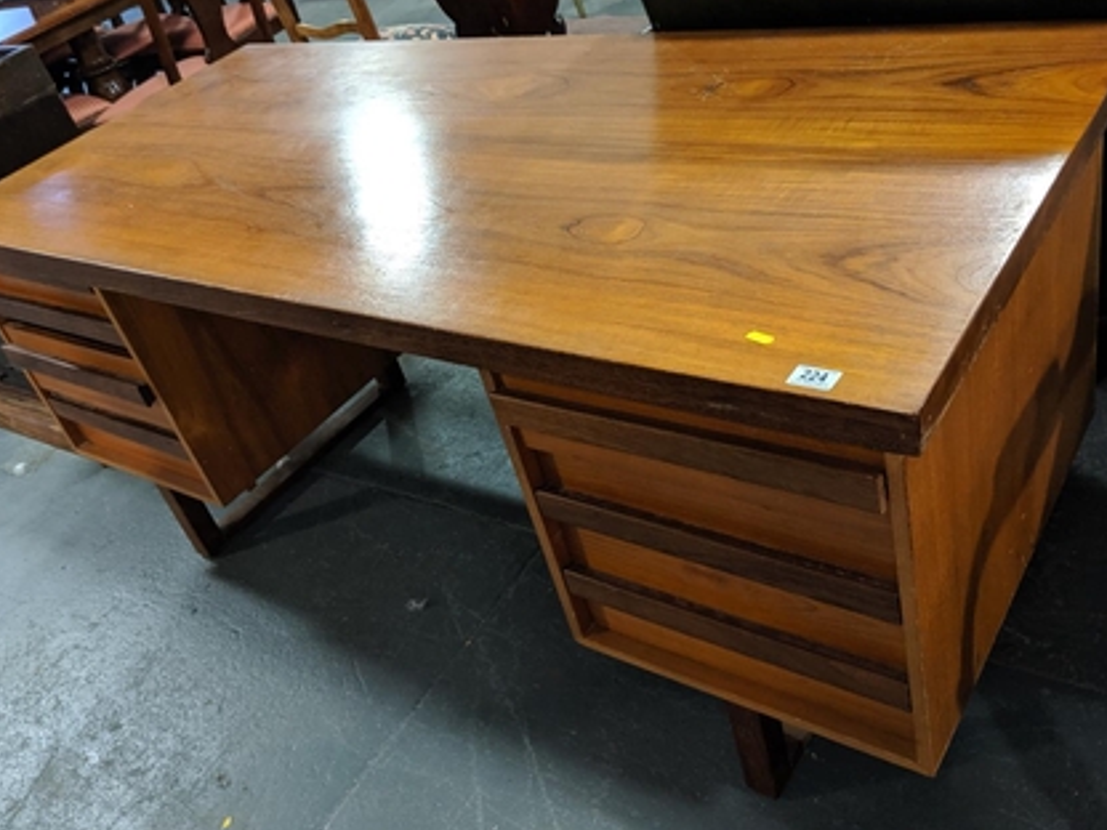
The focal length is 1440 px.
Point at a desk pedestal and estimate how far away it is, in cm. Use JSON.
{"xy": [820, 525], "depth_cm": 158.1}
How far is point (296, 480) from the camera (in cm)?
276.9
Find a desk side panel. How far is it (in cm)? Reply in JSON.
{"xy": [996, 461], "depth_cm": 173.5}
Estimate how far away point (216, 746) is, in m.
2.26
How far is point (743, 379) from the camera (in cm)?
144.5
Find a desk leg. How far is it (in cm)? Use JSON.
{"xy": [275, 477], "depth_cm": 275.4}
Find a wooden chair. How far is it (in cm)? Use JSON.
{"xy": [147, 25], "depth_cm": 422.0}
